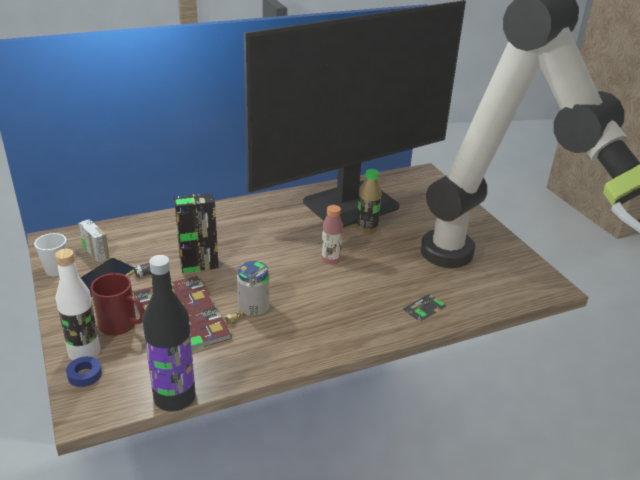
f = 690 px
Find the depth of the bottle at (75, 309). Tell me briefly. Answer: The camera is 4.1 ft from the bottle at (75, 309).
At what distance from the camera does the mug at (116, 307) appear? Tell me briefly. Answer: Its depth is about 4.4 ft.
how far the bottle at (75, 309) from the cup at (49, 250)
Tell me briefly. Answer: About 1.0 ft.
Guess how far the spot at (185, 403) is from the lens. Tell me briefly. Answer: Depth: 4.0 ft.
